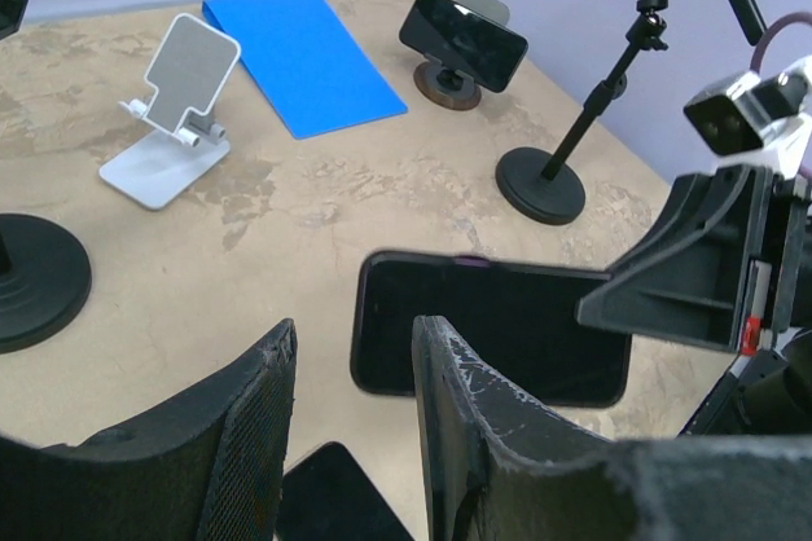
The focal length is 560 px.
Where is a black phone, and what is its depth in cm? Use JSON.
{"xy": [446, 33], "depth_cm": 65.5}
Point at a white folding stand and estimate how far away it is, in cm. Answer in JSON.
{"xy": [167, 159], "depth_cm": 50.7}
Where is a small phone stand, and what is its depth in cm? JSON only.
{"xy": [450, 88], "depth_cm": 71.4}
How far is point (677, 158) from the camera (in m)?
0.791
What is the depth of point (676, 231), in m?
0.318
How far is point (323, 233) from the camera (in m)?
0.522
